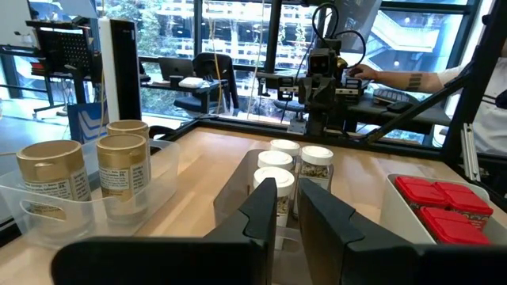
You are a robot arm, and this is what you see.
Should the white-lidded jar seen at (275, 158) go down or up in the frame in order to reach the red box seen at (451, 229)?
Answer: down
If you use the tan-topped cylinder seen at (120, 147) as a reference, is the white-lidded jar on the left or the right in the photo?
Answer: right
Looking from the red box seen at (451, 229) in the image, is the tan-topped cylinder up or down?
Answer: up
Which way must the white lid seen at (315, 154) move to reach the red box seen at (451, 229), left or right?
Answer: right
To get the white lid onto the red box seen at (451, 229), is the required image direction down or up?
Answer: down
